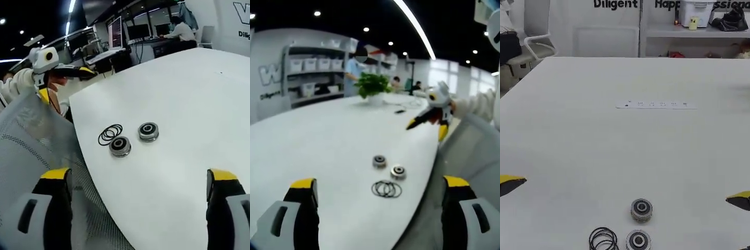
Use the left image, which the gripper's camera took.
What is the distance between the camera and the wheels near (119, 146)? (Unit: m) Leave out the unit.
0.225

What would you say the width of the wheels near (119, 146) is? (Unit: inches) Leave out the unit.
1.6

